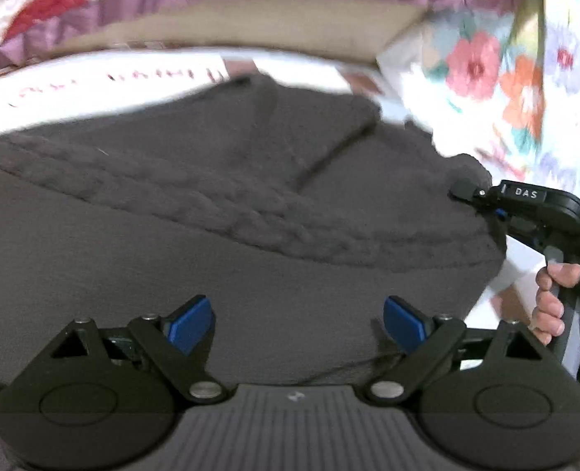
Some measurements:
What's the distance to the floral blanket at (531, 67) from the camera position (mm)? Just the number.
423
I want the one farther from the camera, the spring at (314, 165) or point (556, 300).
Spring not visible
Point (364, 451) — depth (mm)? Just the number.
44
